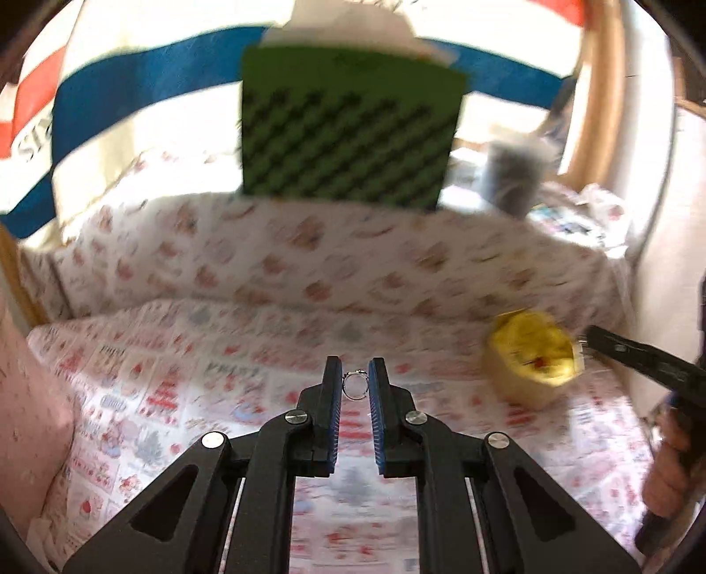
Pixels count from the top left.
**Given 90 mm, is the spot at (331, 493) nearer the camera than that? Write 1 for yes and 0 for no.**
0

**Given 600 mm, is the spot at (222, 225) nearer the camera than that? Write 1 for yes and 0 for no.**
1

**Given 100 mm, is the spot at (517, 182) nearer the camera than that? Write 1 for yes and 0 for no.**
0

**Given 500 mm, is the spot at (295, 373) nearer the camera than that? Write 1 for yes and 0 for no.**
1

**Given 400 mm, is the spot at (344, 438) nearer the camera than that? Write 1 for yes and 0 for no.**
1

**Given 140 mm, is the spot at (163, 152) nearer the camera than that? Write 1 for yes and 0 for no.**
0

